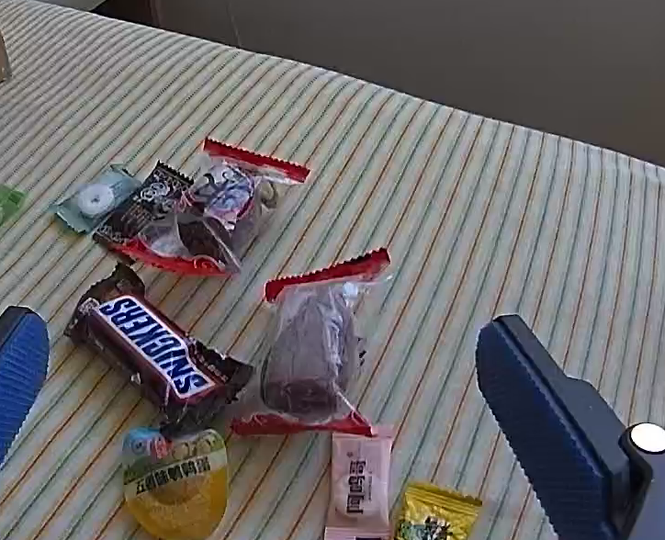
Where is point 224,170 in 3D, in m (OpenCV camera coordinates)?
(-0.048, -0.044, 0.246)

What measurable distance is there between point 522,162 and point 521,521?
0.190 m

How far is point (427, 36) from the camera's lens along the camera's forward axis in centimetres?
61.7

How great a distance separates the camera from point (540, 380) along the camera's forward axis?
0.300ft

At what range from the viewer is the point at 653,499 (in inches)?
2.52

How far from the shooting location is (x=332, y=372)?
0.185m

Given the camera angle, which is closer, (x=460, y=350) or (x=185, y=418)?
(x=185, y=418)

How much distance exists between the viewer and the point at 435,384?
223 mm

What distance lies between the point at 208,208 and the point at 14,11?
31.3cm

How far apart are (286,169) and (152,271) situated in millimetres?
78

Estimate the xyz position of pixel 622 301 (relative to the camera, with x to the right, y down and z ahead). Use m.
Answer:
(0.138, 0.020, 0.246)

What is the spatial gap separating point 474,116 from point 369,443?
20.6 centimetres

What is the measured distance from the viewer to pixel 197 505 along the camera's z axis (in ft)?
0.576

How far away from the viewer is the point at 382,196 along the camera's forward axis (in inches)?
11.10

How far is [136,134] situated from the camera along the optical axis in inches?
11.71

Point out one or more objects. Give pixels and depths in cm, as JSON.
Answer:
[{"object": "yellow jelly cup", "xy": [175, 482], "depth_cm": 17.9}, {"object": "pink sachet", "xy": [356, 489], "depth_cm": 19.3}]

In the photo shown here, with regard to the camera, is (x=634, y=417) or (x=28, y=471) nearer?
(x=28, y=471)

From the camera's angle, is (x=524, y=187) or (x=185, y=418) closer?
(x=185, y=418)
